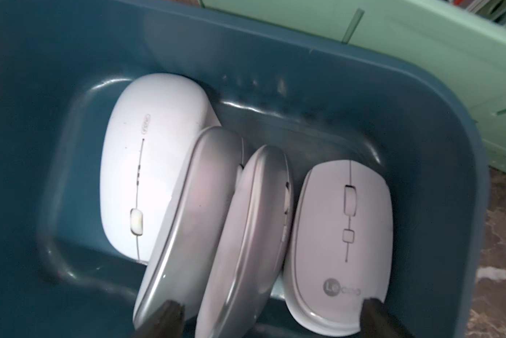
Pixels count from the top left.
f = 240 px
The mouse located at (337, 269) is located 5cm from the end effector's fingertips.
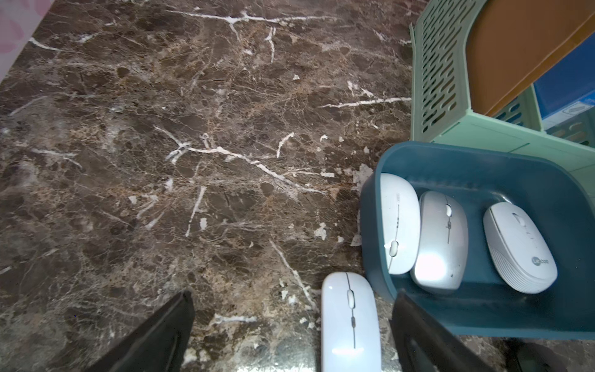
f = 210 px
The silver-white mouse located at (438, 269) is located 21cm from the end effector's fingertips.
